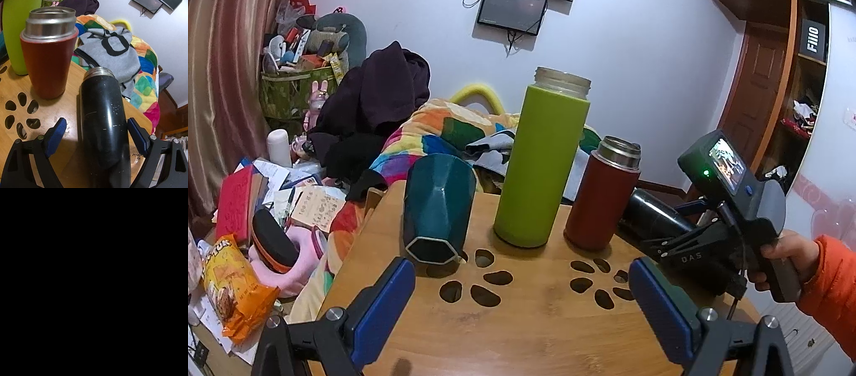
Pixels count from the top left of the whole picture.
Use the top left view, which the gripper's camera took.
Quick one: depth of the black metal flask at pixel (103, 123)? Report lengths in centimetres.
9.6cm or so.

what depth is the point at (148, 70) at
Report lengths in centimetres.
Estimated at 51.3cm.

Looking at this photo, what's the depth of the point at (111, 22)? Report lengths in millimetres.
The point at (111, 22) sits about 1151mm away.

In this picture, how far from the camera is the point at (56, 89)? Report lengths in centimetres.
That's 12.0cm.

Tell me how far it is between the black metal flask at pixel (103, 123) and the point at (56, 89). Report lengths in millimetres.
Around 79mm.

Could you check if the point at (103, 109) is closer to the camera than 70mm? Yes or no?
no

